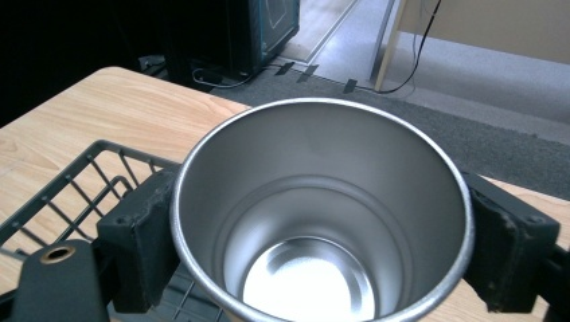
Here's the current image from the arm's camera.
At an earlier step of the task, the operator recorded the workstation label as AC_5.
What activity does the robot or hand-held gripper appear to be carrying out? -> It appears to be holding a cup above a table, next to a wire basket, in order to move or place it.
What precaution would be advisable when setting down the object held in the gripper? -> It should be kept upright and lowered gently onto a flat, clear area before the jaws are opened.
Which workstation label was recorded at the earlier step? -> Workstation label AC_5
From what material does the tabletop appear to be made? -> The tabletop appears to be made of light-coloured wood or a wood-effect laminate.
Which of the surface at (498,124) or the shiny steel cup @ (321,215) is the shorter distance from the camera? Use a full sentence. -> When the surface at (498,124) and the shiny steel cup @ (321,215) are compared by distance to the camera, the closer is the shiny steel cup @ (321,215).
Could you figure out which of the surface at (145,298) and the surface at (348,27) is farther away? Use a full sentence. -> Comparing the surface at (348,27) and the surface at (145,298), the more distant object is the surface at (348,27).
